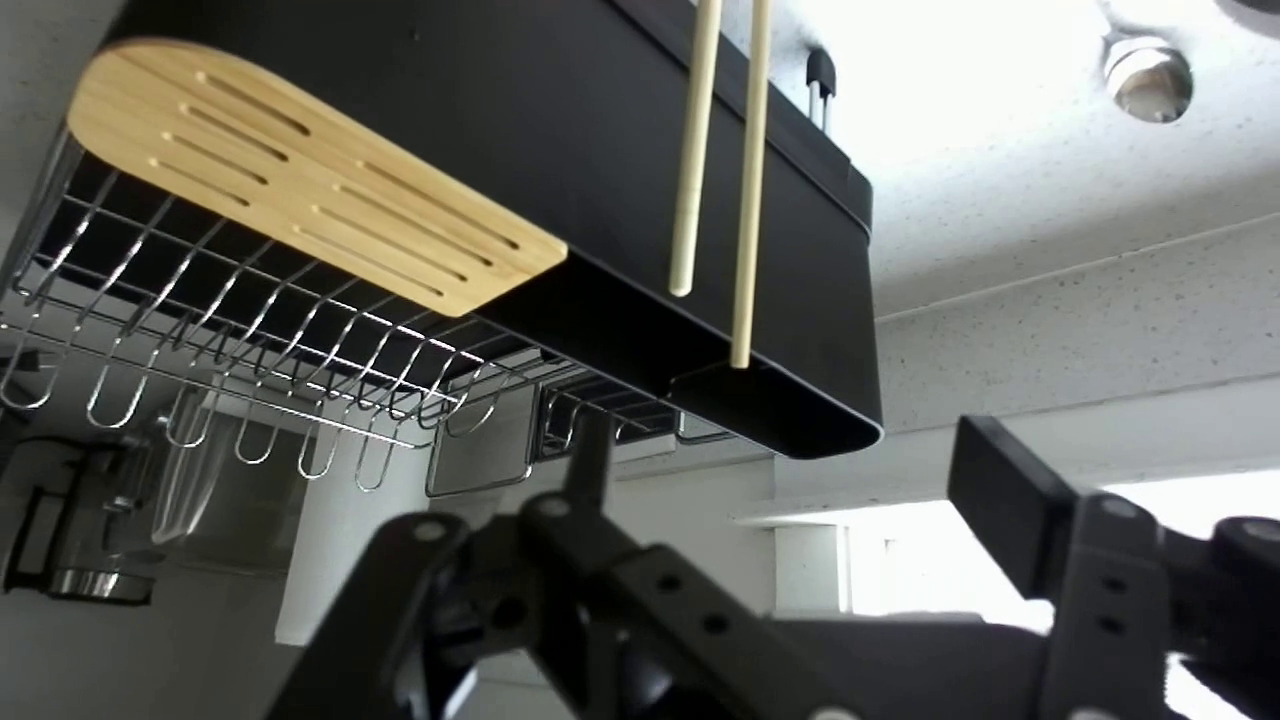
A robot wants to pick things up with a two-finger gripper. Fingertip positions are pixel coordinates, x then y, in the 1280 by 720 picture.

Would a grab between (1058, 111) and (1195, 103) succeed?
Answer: No

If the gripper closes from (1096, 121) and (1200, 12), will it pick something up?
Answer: Yes

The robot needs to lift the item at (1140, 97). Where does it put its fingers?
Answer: [[1111, 107], [1186, 30]]

